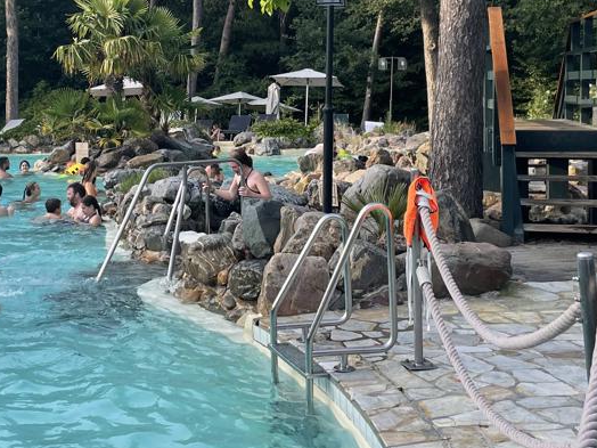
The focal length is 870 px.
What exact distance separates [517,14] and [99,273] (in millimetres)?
26860

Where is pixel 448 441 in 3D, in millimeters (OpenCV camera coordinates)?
(757, 1117, 4784)

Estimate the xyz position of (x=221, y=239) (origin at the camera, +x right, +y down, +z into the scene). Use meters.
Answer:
(-0.83, 0.17, 9.32)

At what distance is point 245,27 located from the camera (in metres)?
38.2

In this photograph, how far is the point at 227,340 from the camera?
7689mm

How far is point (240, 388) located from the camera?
21.5 ft

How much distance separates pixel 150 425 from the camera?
605 cm

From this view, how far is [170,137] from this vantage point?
21776mm

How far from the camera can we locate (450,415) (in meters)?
5.13

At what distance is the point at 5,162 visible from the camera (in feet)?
58.9

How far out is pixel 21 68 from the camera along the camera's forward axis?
3630 centimetres

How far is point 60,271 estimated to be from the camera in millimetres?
10566

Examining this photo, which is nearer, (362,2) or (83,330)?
(83,330)

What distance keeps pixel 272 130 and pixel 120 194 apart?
45.5ft

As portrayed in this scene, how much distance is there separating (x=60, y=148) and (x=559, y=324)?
20019mm

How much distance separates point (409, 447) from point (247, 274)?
13.3ft

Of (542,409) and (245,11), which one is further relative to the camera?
(245,11)

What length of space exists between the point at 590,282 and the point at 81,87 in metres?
34.8

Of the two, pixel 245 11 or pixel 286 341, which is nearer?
pixel 286 341

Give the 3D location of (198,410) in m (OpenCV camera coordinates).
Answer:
(-0.72, 1.31, 6.24)

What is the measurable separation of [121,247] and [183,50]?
12.9m

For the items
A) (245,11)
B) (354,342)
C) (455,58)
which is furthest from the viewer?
(245,11)

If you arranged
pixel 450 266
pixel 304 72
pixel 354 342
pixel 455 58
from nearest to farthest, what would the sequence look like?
pixel 354 342
pixel 450 266
pixel 455 58
pixel 304 72
